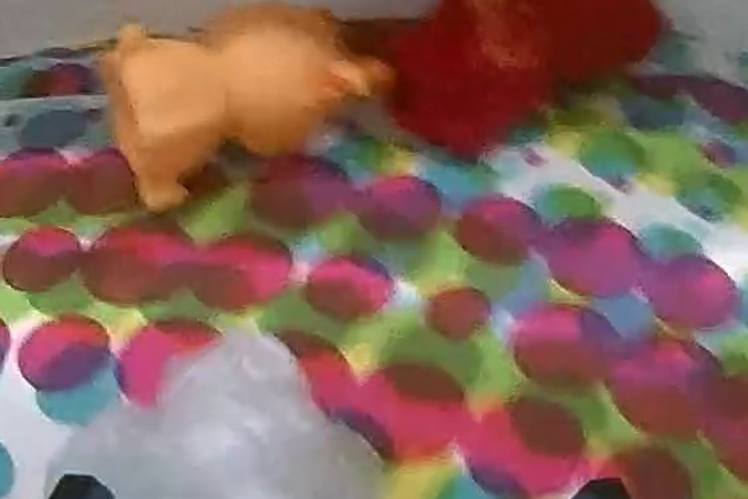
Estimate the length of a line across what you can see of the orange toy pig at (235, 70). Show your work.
Physical size ≈ 4.3 cm
Edge pixels: (213, 21), (274, 154)
Size in pixels = √((274 − 213)² + (154 − 21)²) = 146 px
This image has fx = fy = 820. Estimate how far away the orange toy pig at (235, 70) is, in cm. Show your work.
Depth = focal length × physical size / size in pixels = 820 × 4.3 / 146 = 24.2 cm
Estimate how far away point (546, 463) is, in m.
0.183
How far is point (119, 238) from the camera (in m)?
0.232
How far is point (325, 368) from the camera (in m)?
0.202
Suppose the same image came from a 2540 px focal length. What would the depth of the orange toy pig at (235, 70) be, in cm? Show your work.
Depth = focal length × physical size / size in pixels = 2540 × 4.3 / 146 = 74.8 cm
